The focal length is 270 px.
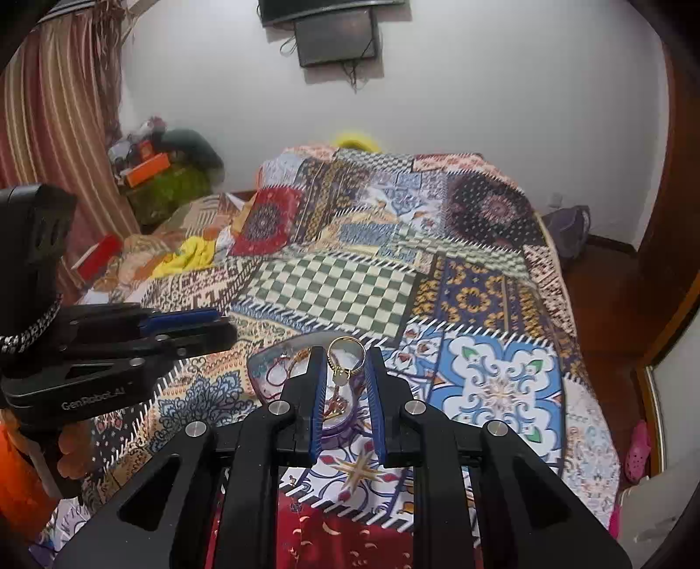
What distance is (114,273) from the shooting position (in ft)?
2.432

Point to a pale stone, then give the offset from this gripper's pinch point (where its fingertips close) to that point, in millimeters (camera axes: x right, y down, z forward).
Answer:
(346, 357), offset (4, 22, 99)

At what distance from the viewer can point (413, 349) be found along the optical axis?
254mm

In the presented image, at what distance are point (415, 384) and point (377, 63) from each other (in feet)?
4.641

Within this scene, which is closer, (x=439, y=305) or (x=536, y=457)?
(x=536, y=457)

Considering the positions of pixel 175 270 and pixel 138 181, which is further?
pixel 138 181

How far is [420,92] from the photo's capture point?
3.384 ft

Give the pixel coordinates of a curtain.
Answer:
(53, 131)

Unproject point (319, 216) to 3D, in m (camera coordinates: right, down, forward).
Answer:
(-0.051, -0.172, 0.618)

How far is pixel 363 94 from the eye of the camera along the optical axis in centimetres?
111.2

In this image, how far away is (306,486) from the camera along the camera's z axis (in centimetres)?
15.2

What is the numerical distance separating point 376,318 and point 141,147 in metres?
1.671

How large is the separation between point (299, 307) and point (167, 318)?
0.567ft

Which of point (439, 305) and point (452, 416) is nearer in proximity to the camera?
point (452, 416)

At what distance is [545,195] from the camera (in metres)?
1.173

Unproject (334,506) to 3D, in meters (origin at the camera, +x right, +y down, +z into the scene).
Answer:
(-0.004, 0.143, 0.137)

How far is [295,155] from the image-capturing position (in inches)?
27.69

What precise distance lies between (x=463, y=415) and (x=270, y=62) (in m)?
1.662

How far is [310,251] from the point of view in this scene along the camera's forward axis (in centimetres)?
37.6
